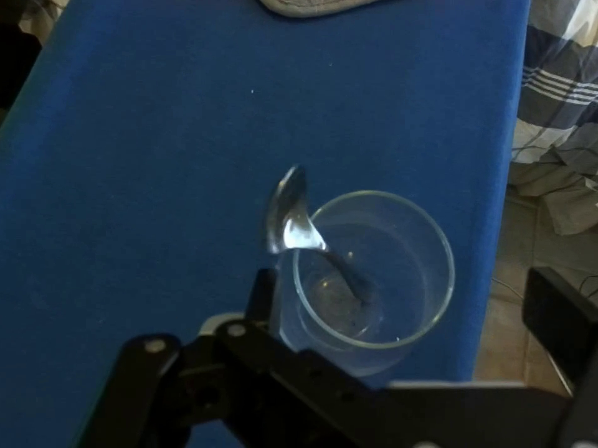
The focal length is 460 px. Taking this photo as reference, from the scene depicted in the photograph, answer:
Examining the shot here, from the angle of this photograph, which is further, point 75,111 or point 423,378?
point 75,111

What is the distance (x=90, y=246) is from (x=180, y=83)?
4.94 inches

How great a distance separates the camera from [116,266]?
27.9cm

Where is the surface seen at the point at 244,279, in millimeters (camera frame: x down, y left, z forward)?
(35, 34, 287)

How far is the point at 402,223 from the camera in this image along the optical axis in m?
0.231

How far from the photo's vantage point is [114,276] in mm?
277

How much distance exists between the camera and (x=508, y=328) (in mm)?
1277

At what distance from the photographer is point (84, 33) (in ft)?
1.046

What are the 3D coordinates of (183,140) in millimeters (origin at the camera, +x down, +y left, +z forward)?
(-56, 77, 309)

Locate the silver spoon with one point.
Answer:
(291, 226)

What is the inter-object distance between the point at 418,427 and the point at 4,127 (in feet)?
1.031

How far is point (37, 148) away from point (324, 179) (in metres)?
0.182

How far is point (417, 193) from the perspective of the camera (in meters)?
0.322

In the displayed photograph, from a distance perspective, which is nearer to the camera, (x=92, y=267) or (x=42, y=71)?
(x=92, y=267)

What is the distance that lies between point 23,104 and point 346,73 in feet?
0.715

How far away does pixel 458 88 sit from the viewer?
0.352 m

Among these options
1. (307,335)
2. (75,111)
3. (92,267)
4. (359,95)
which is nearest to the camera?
(307,335)

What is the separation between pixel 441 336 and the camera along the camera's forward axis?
11.37 inches
